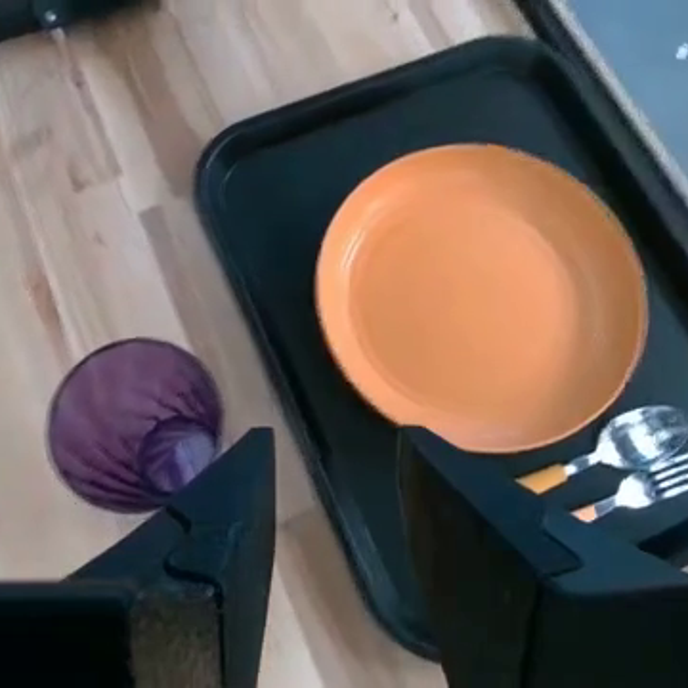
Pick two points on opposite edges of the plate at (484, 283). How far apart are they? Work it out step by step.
Actual size ~ 25.0 cm
Opposite edges: (325, 235), (639, 357)
Size in the image = sqrt((639 - 325)**2 + (357 - 235)**2) = 337 px
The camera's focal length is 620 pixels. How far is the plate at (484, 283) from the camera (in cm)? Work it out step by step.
Depth = focal length * actual size / size in the image = 620 * 25.0 / 337 = 46.0 cm
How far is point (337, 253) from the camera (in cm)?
48.7
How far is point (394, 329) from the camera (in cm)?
48.9
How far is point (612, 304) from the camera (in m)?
0.479
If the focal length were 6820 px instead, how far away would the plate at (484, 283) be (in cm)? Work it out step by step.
Depth = focal length * actual size / size in the image = 6820 * 25.0 / 337 = 505.9 cm
